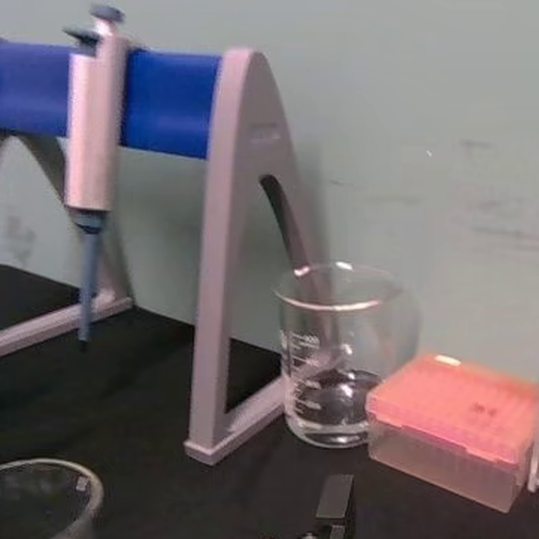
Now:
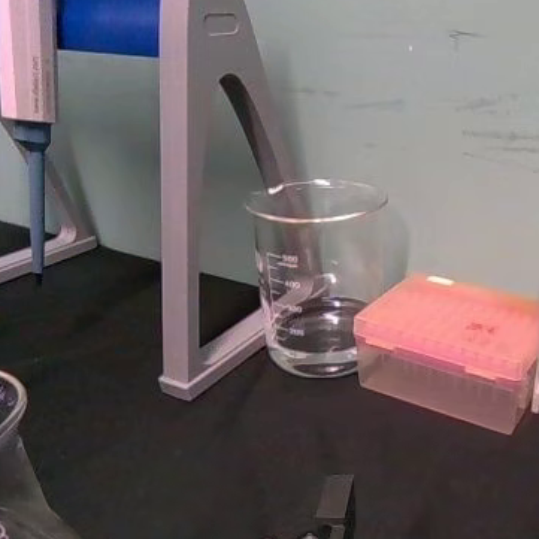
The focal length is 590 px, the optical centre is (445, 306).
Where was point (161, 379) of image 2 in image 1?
[187, 444]
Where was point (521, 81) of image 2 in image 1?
[526, 189]
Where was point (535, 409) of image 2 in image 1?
[531, 488]
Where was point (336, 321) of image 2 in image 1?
[350, 394]
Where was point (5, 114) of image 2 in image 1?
[70, 201]
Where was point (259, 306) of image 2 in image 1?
[279, 375]
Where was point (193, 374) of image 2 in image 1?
[216, 439]
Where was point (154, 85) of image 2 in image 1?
[197, 169]
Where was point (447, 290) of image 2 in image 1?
[453, 371]
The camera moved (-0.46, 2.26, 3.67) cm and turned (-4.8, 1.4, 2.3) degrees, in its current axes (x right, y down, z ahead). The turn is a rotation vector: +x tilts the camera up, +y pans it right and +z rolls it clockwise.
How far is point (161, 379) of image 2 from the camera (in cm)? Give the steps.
Match in image 1: (187, 444)
Lens distortion: small
Without the rotation = (187, 444) rotated by (4.8, -1.4, -2.3) degrees = (179, 404)
Parallax in y = 404 - 379 = 25 px
Pixels from centre = 404 - 306 = 98 px
Depth = (focal length × move down - pixels from centre × move ahead) / parallax = (590 × 2.26 - 98 × 3.67) / 25 = (1333.4 - 359.66) / 25 = 973.74 / 25 = 38.9 cm
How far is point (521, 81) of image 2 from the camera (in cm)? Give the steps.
Match in image 1: (526, 189)
Lens distortion: small
Without the rotation = (526, 189) rotated by (4.8, -1.4, -2.3) degrees = (507, 134)
Parallax in y = 134 - 81 = 53 px
Pixels from centre = 134 - 306 = -172 px
Depth = (focal length × move down - pixels from centre × move ahead) / parallax = (590 × 2.26 - (-172) × 3.67) / 53 = (1333.4 - (-631.24)) / 53 = 1964.64 / 53 = 37.1 cm
